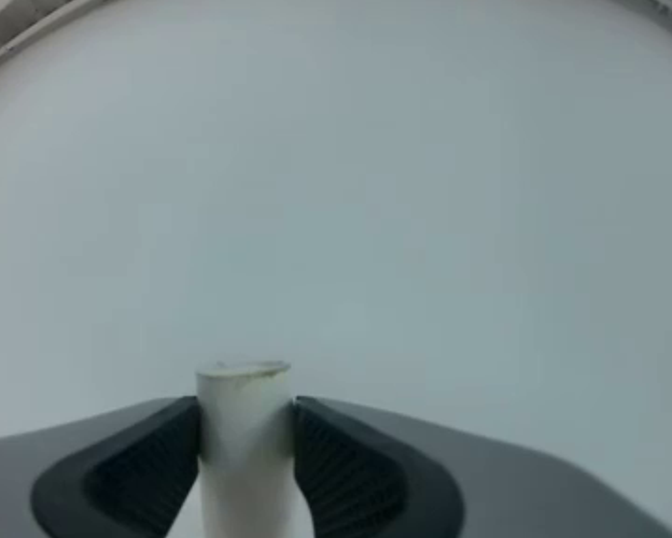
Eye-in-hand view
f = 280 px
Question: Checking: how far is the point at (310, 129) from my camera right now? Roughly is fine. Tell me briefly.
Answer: 46 centimeters or so.

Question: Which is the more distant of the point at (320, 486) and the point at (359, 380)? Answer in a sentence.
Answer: The point at (359, 380), it's more distant.

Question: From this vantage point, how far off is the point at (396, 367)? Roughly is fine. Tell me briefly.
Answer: 39 centimeters, roughly.

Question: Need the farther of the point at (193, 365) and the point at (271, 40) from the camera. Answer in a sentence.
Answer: The point at (271, 40) sits farther back.

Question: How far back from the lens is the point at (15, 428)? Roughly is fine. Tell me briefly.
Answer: About 32 centimeters.

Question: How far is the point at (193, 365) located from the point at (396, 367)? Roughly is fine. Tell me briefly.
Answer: Looks like 29 centimeters.

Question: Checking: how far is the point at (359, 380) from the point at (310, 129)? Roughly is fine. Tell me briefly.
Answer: Around 41 centimeters.

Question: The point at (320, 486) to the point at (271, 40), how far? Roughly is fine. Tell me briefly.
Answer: About 75 centimeters apart.

